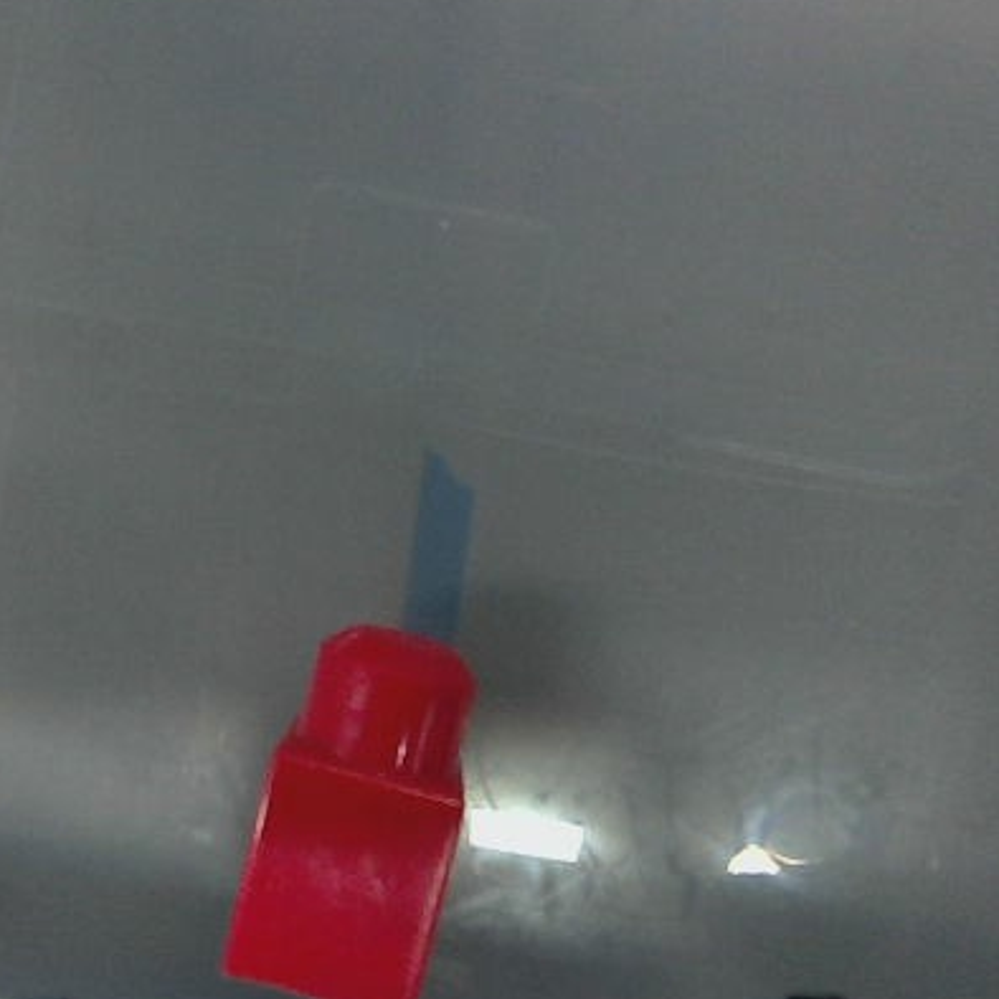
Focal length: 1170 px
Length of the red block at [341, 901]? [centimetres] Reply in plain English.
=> The real-world length of the red block at [341, 901] comes to approximately 5.9 centimetres.
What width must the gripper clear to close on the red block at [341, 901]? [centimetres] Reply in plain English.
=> To fit around the red block at [341, 901], the fingers should spread 3.1 centimetres.
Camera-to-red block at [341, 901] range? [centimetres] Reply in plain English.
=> The range from the camera to the red block at [341, 901] is 18.3 centimetres.
